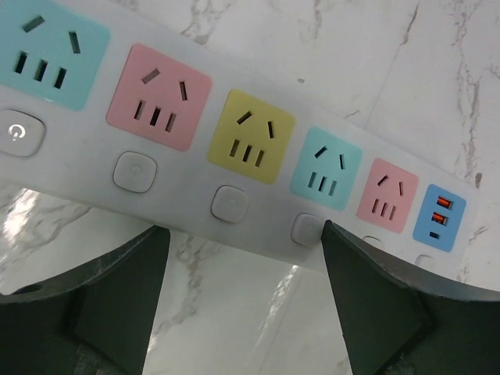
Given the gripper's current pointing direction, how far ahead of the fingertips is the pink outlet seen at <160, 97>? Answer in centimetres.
2.5

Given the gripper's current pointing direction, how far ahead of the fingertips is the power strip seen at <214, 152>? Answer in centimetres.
1.6

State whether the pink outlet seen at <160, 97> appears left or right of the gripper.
left

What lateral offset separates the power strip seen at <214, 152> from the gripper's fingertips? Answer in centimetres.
left by 1.3

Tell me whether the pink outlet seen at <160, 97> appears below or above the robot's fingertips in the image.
above

